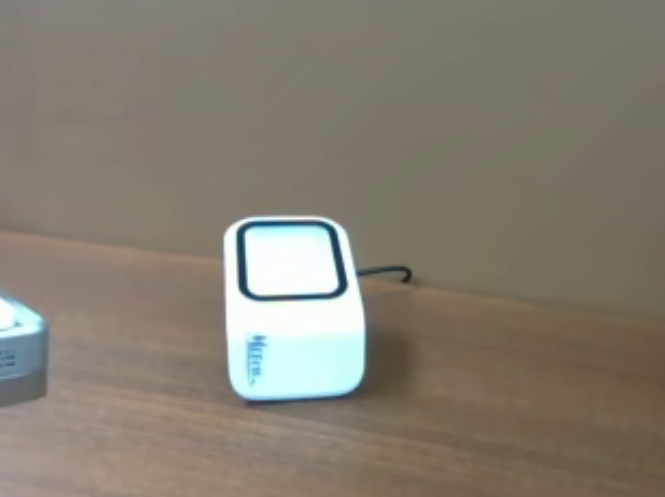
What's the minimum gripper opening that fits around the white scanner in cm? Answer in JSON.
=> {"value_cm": 8.7}
